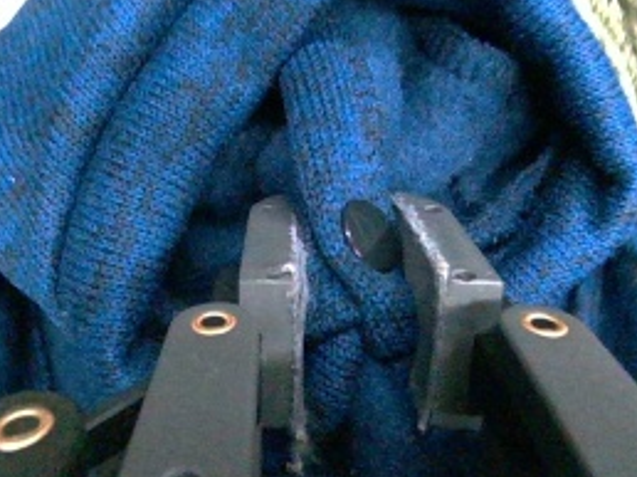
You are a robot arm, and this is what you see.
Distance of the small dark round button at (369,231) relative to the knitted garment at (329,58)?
~3.1 cm
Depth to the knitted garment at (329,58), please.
The depth is 9.4 cm.
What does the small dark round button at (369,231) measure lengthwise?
Estimated 1.3 cm.
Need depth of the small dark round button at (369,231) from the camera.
Depth: 9.2 cm.
